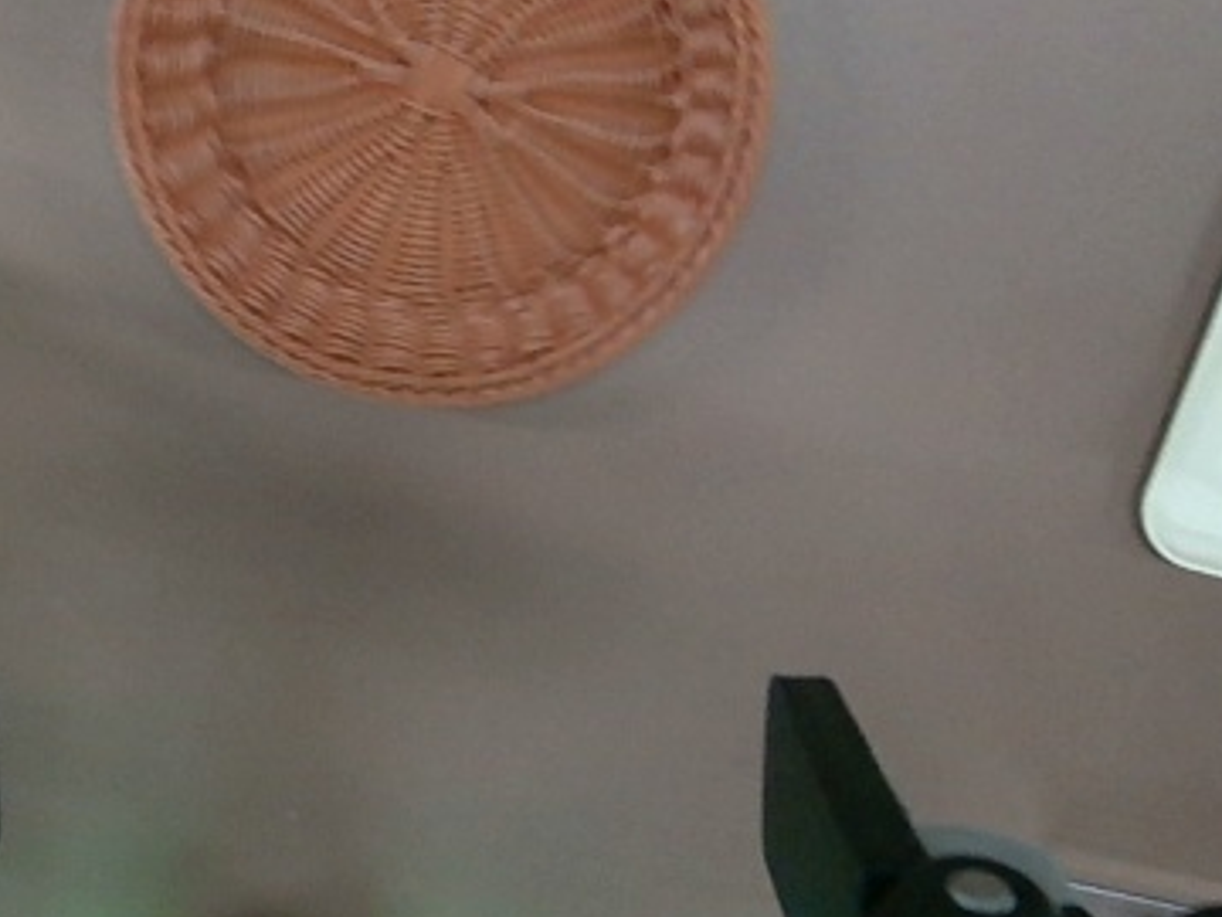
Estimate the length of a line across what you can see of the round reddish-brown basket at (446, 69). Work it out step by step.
Actual size: about 28.9 cm
Edge pixels: (117, 71), (768, 71)
Size in the image = 768 - 117 = 651 px
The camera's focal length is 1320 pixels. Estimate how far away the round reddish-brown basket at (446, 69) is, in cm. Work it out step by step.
Distance = focal length * actual size / size in the image = 1320 * 28.9 / 651 = 58.6 cm
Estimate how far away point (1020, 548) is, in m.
0.674
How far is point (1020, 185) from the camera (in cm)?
64.1
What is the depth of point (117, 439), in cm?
67.3
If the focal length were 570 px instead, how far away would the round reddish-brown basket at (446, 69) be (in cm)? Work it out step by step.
Distance = focal length * actual size / size in the image = 570 * 28.9 / 651 = 25.3 cm
